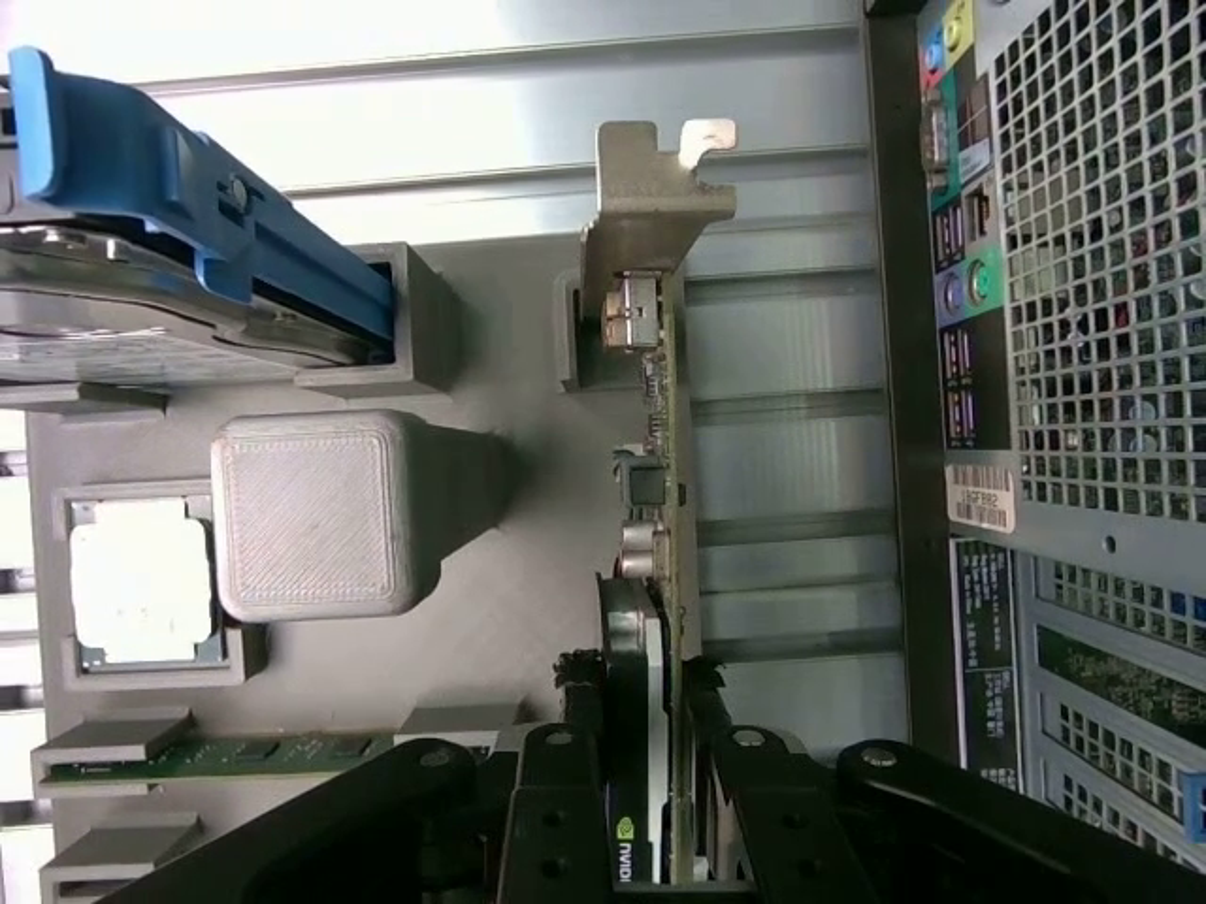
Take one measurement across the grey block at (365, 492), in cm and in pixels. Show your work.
Physical size ≈ 2.8 cm
Edge pixels: (362, 412), (371, 617)
Size in the image = √((371 - 362)² + (617 - 412)²) = 205 px
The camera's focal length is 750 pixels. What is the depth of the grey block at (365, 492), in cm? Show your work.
Distance from the camera = focal length · physical size / size in the image = 750 · 2.8 / 205 = 10.2 cm
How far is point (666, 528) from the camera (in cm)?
15.7
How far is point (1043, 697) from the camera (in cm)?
21.8
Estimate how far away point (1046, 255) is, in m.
0.171
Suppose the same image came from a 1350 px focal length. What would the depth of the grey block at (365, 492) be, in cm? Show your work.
Distance from the camera = focal length · physical size / size in the image = 1350 · 2.8 / 205 = 18.4 cm
